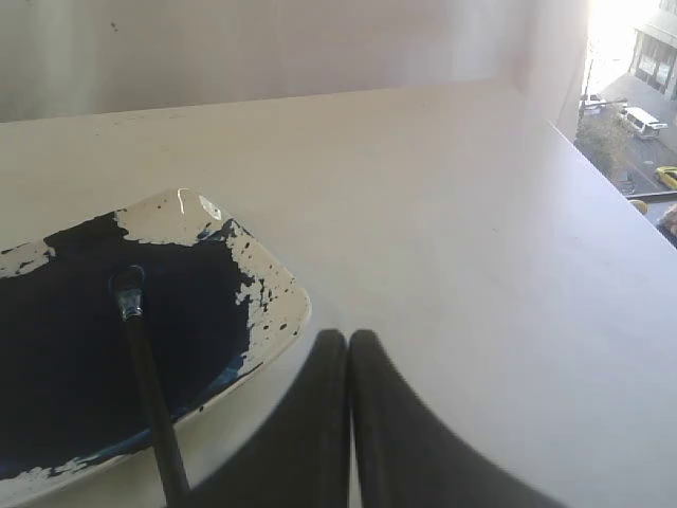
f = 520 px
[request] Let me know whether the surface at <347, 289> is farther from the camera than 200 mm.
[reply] yes
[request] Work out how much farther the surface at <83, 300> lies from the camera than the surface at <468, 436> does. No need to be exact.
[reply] 102 mm
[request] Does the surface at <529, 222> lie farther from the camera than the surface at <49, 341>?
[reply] yes
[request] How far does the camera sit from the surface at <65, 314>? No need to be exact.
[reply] 373 mm
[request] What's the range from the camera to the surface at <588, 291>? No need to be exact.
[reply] 369 mm
